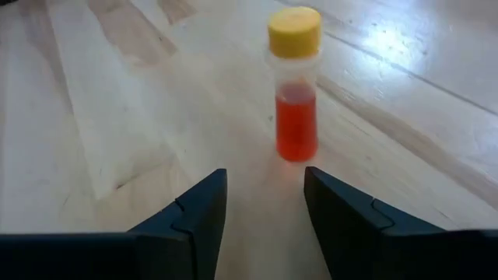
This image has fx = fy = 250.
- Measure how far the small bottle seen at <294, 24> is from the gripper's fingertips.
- Around 67 millimetres.
